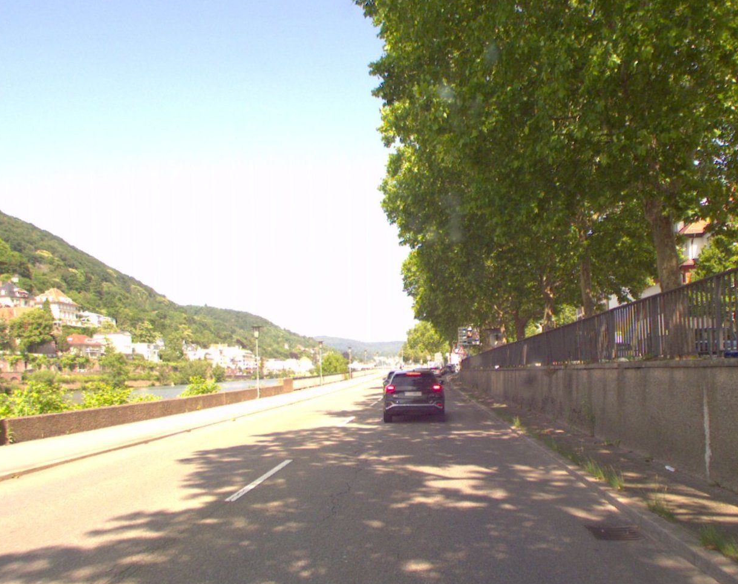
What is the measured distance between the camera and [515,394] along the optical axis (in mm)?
21286

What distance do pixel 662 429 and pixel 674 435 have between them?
0.37 m

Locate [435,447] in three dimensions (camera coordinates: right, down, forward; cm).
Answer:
(131, 295, 1094)

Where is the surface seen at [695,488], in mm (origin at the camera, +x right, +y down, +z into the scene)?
(3704, 2165, 6126)

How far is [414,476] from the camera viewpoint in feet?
26.3

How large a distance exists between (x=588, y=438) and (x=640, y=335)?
104 inches

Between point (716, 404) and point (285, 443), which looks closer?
point (716, 404)

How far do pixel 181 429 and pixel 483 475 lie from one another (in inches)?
442

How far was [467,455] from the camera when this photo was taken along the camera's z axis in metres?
10.1

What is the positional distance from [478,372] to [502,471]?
2876 cm

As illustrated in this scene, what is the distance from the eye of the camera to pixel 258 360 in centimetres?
3472

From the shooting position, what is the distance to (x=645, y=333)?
29.6 ft

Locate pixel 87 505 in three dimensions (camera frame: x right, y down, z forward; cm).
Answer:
(-338, 255, 710)

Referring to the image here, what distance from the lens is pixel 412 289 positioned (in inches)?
2238

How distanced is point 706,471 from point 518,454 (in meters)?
3.77

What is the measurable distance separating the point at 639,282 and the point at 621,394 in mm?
22974

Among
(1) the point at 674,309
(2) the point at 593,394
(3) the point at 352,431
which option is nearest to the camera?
(1) the point at 674,309

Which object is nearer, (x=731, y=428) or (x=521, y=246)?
(x=731, y=428)

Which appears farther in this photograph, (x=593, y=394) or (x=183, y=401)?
(x=183, y=401)

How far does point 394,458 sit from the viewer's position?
9718mm

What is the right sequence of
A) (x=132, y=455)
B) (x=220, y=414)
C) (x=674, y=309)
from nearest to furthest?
(x=674, y=309)
(x=132, y=455)
(x=220, y=414)

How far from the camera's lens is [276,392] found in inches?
1517

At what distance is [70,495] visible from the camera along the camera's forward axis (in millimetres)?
8018
